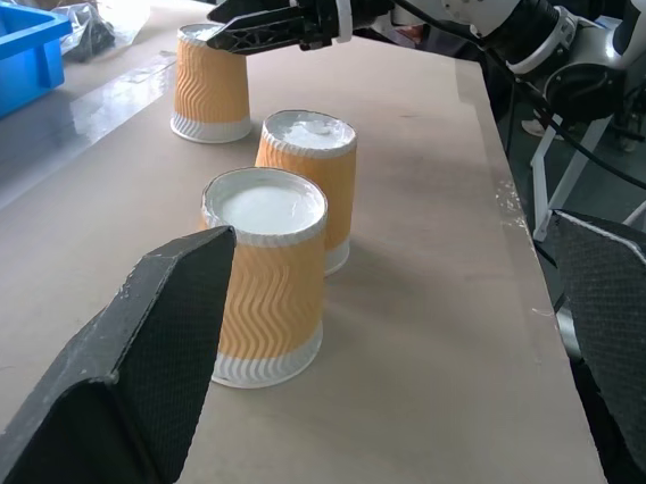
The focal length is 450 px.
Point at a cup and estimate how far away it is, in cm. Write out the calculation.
Pixel: (275, 210)
Edge pixels: (264, 168), (264, 385)
Apparent size = 385 - 168 = 217 px
Real size ~ 10.4 cm
Depth = focal length * real size / apparent size = 450 * 10.4 / 217 = 21.6 cm
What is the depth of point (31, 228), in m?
0.267
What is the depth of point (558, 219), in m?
0.097
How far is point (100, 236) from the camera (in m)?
0.273
